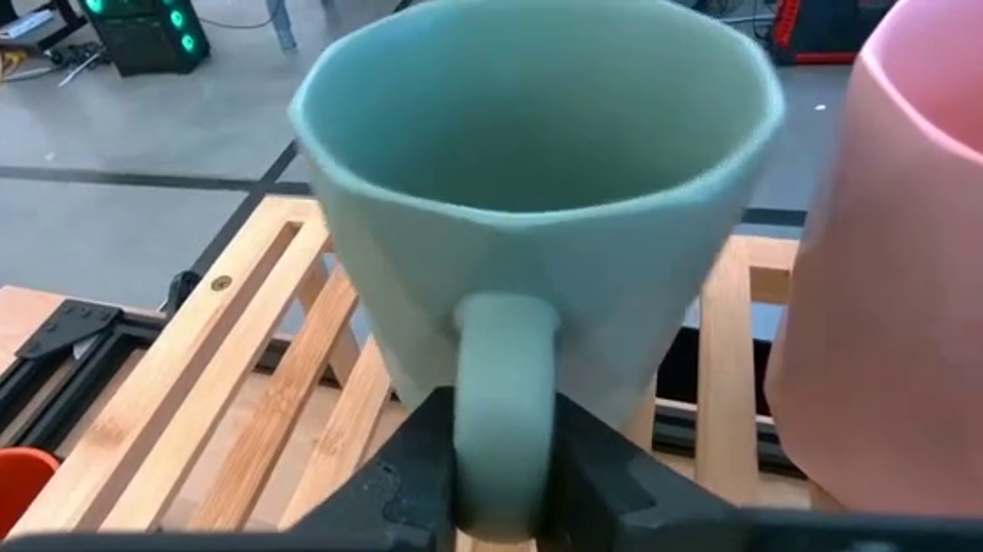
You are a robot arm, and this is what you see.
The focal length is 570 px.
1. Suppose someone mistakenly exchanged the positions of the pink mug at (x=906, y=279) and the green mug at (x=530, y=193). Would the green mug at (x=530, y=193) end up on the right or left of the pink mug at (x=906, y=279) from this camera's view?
right
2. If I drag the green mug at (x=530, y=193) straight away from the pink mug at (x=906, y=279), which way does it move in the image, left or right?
left
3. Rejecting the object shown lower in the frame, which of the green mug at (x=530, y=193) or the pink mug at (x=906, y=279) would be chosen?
the green mug
